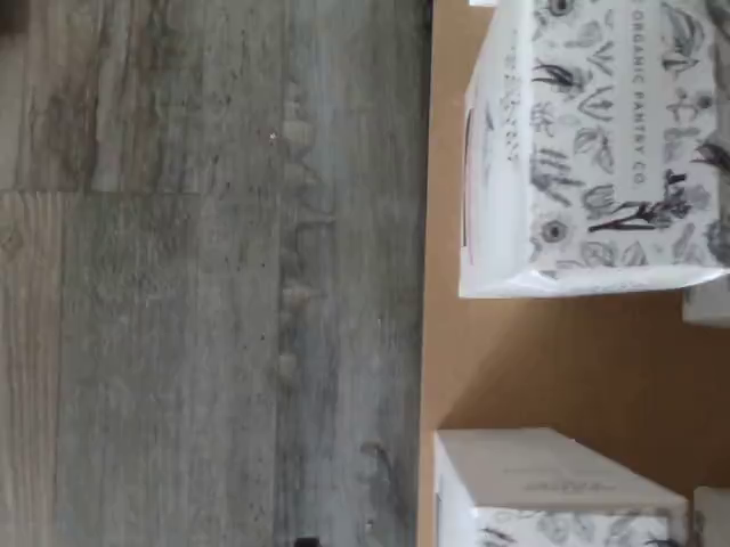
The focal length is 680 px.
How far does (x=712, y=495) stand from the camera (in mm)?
368

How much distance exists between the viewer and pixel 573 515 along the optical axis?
0.659ft

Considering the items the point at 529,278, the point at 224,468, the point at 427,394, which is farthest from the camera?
the point at 224,468

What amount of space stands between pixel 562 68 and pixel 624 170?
3.7cm

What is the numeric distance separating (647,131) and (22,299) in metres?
0.405

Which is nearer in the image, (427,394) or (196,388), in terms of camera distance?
(427,394)

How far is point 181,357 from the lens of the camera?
45.7cm

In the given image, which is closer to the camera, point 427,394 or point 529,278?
point 529,278

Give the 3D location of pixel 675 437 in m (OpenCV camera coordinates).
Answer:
(0.168, 0.084, 0.386)

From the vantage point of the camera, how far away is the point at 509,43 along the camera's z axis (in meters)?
0.244

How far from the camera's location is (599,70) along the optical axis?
0.695ft

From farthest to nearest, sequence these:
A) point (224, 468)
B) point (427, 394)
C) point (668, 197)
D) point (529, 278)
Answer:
point (224, 468), point (427, 394), point (529, 278), point (668, 197)

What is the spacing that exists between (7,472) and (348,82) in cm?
34.2

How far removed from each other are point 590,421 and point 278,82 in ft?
0.970

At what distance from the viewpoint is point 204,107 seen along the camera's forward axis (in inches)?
18.40

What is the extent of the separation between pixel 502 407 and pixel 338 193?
0.593ft

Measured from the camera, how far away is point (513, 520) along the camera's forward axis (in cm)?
20.2

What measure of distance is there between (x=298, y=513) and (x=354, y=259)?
0.563 ft

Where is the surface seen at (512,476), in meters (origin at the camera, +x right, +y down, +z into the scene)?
(0.049, 0.068, 0.246)

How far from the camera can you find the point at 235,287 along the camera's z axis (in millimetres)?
461

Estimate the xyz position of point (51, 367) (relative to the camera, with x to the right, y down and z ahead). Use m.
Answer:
(-0.212, 0.053, 0.455)

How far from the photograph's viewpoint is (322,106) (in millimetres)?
470

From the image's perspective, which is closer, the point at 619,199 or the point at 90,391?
the point at 619,199
